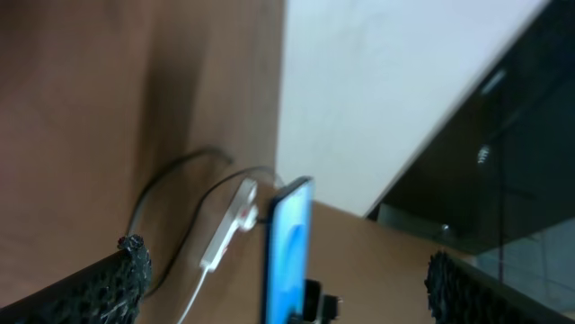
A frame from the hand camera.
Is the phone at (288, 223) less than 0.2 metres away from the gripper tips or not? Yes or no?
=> yes
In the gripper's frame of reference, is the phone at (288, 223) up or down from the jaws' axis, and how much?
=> down by 0.044 metres
